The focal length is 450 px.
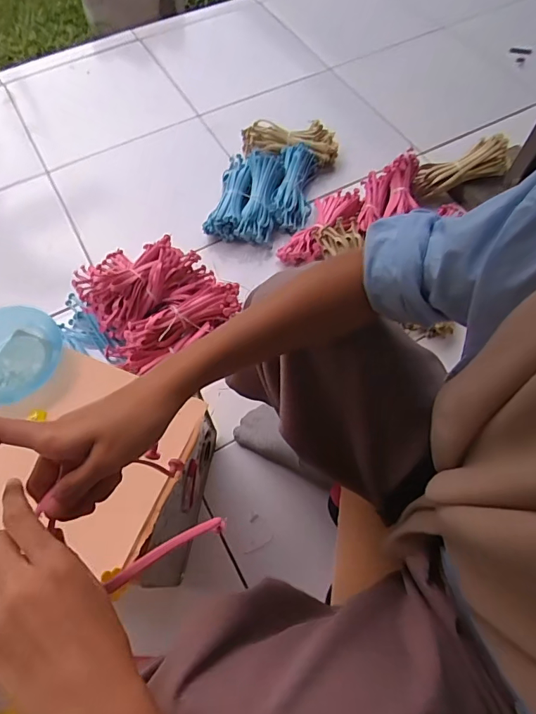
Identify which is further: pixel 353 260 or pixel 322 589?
pixel 322 589

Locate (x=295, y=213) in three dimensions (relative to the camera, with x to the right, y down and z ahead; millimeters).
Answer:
(55, -291, 913)

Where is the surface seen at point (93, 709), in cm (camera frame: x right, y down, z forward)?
(-8.6, 17.5, 22.4)

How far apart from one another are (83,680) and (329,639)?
8.40 inches

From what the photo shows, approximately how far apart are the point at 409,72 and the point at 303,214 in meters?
0.567

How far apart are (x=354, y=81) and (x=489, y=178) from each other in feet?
1.556

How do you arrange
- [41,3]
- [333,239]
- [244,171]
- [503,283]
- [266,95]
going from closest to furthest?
[503,283], [333,239], [244,171], [266,95], [41,3]

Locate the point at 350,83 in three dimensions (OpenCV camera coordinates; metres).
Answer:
(0.211, -0.696, 1.151)

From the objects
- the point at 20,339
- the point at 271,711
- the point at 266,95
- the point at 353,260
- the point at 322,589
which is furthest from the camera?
the point at 266,95

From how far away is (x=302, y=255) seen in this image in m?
0.864

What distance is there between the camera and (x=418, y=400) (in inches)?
17.40

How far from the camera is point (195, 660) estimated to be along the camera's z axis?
1.031 ft

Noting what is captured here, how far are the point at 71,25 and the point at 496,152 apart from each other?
161.4 cm

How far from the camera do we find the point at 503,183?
880mm

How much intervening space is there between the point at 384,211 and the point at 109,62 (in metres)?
0.870

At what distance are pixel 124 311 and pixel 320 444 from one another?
46.8 centimetres

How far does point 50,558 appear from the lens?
0.838ft

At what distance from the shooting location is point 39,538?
26.3 centimetres

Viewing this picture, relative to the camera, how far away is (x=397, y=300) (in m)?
0.346

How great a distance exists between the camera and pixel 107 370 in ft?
1.815

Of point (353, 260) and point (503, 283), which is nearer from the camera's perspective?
point (503, 283)

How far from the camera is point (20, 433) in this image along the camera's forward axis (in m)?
0.278

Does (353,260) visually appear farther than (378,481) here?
No
